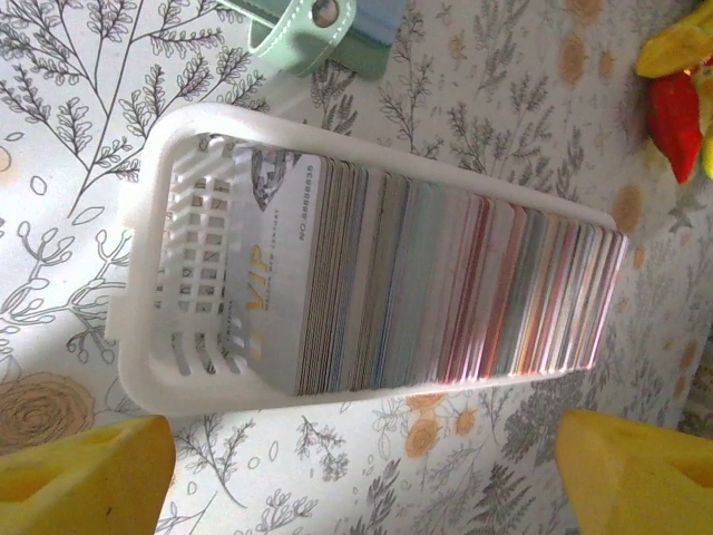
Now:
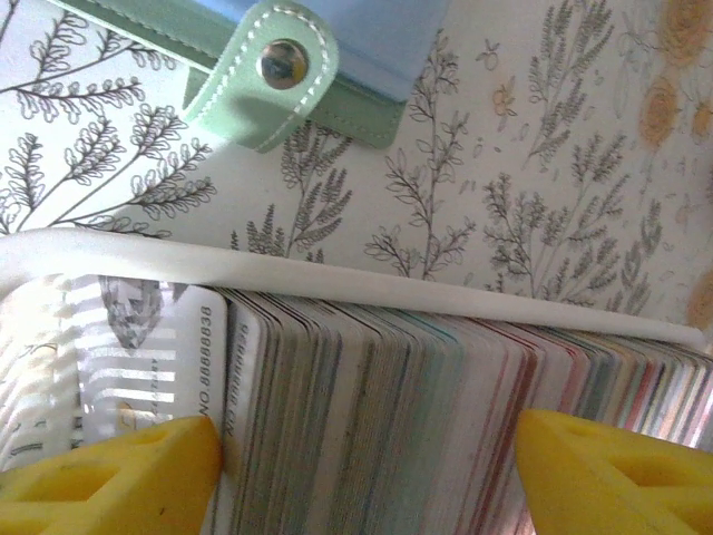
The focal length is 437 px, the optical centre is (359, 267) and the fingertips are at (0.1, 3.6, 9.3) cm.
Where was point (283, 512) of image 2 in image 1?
[338, 283]
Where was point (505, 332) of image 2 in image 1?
[469, 194]
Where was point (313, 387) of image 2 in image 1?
[353, 201]
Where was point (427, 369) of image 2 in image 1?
[420, 201]
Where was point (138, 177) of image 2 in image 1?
[221, 96]
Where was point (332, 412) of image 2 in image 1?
[364, 221]
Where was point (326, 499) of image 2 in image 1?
[363, 281]
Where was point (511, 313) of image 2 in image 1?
[476, 185]
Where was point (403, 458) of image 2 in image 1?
[408, 262]
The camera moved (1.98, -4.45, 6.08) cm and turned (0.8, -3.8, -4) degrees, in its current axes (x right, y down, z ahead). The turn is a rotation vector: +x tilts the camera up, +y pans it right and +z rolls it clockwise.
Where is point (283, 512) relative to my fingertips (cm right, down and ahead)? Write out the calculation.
Match in image 1: (338, 283)
Lens distortion: small
Without the rotation = (338, 283) rotated by (-0.8, 3.8, 4) degrees = (366, 289)
Shift in y = 289 - 512 = -223 px
Pixels from centre = 289 - 267 = 22 px
Depth = (focal length × move down - pixels from centre × move ahead) / shift = (437 × (-4.45) - 22 × 6.08) / (-223) = (-1944.65 - 133.76) / (-223) = -2078.41 / (-223) = 9.3 cm
Right of the camera = (x - centre x) × depth / focal length = (283 - 359) × 9.3 / 437 = -1.6 cm
Down from the camera = (y - centre y) × depth / focal length = (512 - 267) × 9.3 / 437 = 5.2 cm
Offset = (right, down, depth) - fingertips = (-1.6, 5.2, 9.3) - (0.1, 3.6, 9.3) = (-1.7, 1.6, 0.0) cm
If I closed now, would that point be between the fingertips? maybe
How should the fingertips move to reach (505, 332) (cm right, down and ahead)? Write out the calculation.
Match in image 1: (469, 194)
Lens distortion: small
Without the rotation = (469, 194) rotated by (-0.8, 3.8, 4) degrees = (505, 208)
Shift in y = 208 - 332 = -124 px
Pixels from centre = 208 - 267 = -59 px
Depth = (focal length × move down - pixels from centre × move ahead) / shift = (437 × (-4.45) - (-59) × 6.08) / (-124) = (-1944.65 - (-358.72)) / (-124) = -1585.93 / (-124) = 12.8 cm
Right of the camera = (x - centre x) × depth / focal length = (505 - 359) × 12.8 / 437 = 4.3 cm
Down from the camera = (y - centre y) × depth / focal length = (332 - 267) × 12.8 / 437 = 1.9 cm
Offset = (right, down, depth) - fingertips = (4.3, 1.9, 12.8) - (0.1, 3.6, 9.3) = (4.2, -1.7, 3.5) cm
If I closed now, would that point be between the fingertips? no
